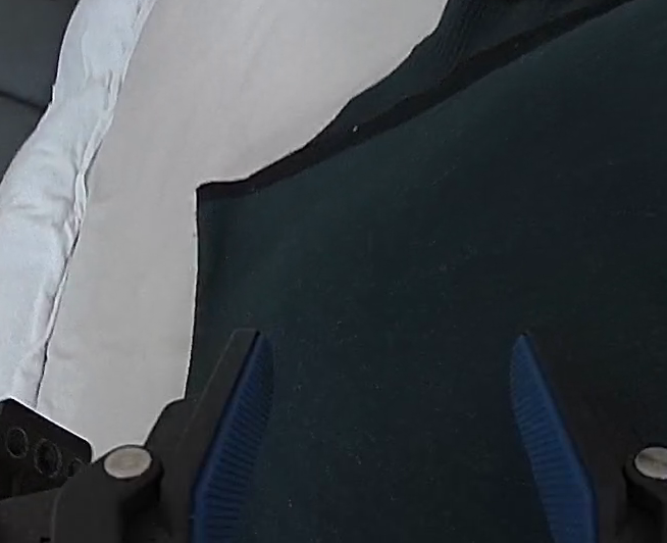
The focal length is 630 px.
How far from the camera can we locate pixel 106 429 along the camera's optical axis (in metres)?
0.522

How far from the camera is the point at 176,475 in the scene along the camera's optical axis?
8.0 cm

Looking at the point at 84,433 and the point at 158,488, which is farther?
the point at 84,433

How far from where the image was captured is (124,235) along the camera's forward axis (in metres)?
0.639

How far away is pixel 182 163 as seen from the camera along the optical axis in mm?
543

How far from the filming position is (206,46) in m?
0.606

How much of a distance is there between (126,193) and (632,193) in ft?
2.083

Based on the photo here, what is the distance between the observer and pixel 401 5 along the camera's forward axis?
12.03 inches

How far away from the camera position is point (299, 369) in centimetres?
23.1

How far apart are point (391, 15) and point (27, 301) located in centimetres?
80.7

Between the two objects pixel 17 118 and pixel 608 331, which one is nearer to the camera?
pixel 608 331

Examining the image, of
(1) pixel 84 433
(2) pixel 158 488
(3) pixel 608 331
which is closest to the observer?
(2) pixel 158 488

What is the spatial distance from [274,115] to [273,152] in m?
0.032

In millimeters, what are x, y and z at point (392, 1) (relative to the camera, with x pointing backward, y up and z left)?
(-317, 146, -31)

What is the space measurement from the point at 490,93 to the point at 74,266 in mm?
763

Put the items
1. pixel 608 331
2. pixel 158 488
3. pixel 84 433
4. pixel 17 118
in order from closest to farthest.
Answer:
pixel 158 488 → pixel 608 331 → pixel 84 433 → pixel 17 118

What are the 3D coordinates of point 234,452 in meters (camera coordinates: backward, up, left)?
(-0.091, -0.027, 0.015)

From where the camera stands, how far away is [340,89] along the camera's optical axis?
335 mm

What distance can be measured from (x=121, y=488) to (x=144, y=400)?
0.401 m

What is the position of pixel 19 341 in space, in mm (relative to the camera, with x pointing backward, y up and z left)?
(-883, -121, 484)

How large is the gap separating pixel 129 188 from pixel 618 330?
63.9 centimetres

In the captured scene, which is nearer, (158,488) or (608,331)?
(158,488)

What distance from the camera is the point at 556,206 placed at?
15.9 cm
